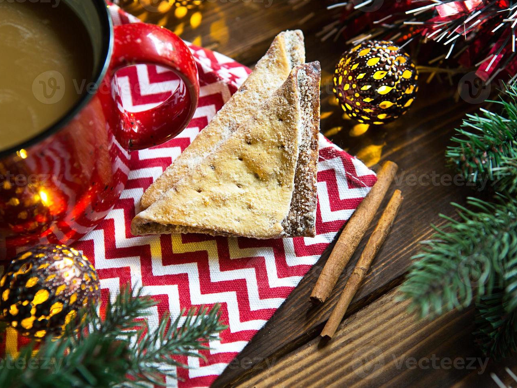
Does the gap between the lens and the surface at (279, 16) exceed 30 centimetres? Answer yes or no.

Yes

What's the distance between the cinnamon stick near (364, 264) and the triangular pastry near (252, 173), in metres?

About 0.07 metres apart.

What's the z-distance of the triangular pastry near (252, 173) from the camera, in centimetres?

It's 38 centimetres away.

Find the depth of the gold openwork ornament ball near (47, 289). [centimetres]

I'd estimate 34 centimetres.

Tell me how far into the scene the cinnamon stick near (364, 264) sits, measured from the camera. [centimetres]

40 centimetres from the camera.

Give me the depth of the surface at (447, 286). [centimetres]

It's roughly 31 centimetres from the lens.

